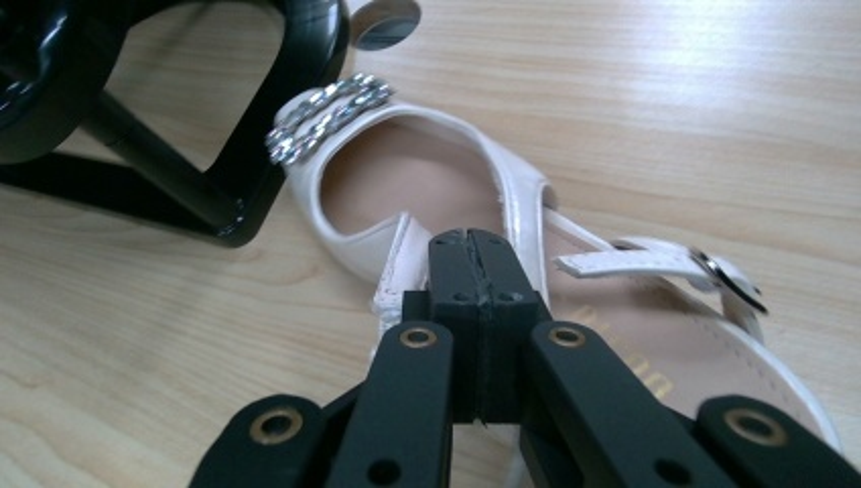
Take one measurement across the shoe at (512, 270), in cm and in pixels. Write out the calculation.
Physical span ~ 20.9 cm
Opposite edges: (271, 150), (833, 431)
Span in the image = sqrt((833 - 271)**2 + (431 - 150)**2) = 628 px
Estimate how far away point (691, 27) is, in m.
0.215
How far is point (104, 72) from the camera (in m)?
0.142
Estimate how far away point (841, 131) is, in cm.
17.5
